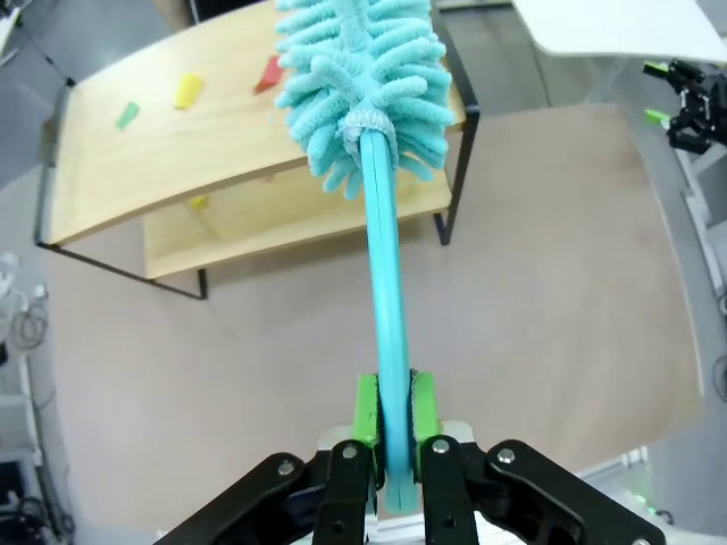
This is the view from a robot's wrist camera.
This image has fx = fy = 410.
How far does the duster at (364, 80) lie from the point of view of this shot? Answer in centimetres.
approximately 13.7 cm
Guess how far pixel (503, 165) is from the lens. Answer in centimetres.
approximately 63.5 cm
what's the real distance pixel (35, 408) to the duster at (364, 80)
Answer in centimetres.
approximately 236.3 cm
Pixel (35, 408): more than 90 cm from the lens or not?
yes
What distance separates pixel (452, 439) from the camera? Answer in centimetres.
approximately 10.4 cm
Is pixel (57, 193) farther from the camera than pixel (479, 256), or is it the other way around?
pixel (479, 256)
